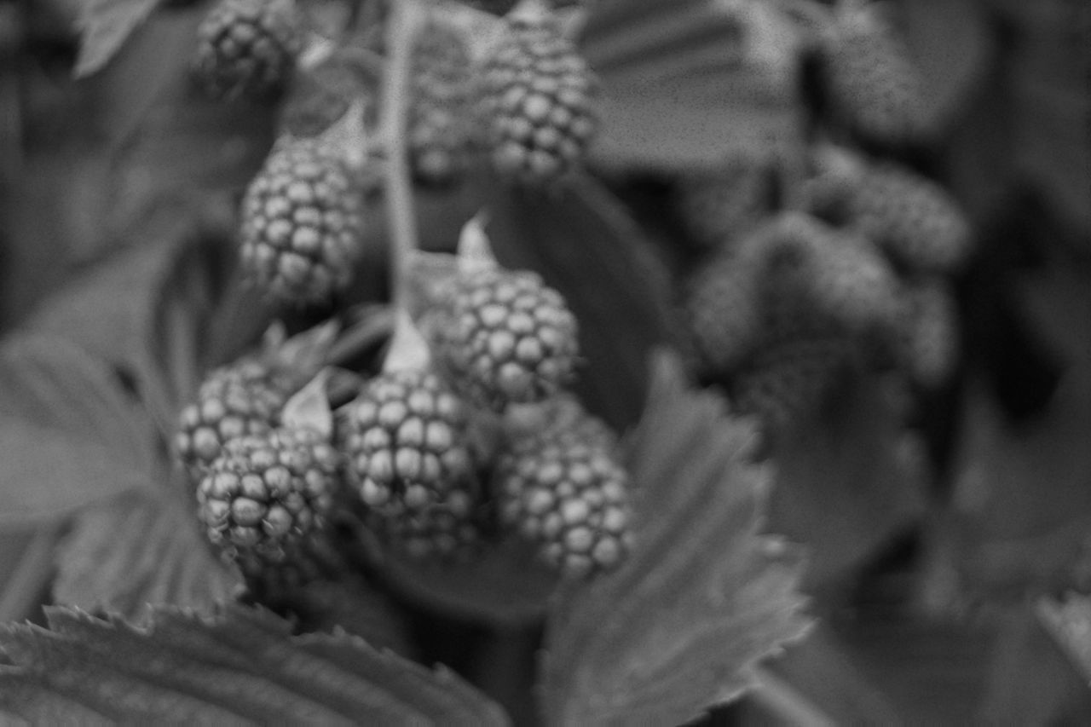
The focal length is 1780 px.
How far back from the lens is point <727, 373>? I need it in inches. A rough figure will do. 13 in
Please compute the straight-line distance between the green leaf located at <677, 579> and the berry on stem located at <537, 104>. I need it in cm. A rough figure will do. 7 cm
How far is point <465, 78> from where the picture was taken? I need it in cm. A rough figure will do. 27 cm
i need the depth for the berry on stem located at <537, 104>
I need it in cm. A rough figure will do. 24 cm
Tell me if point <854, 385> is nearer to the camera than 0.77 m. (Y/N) Y
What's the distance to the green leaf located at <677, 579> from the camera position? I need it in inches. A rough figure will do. 10 in
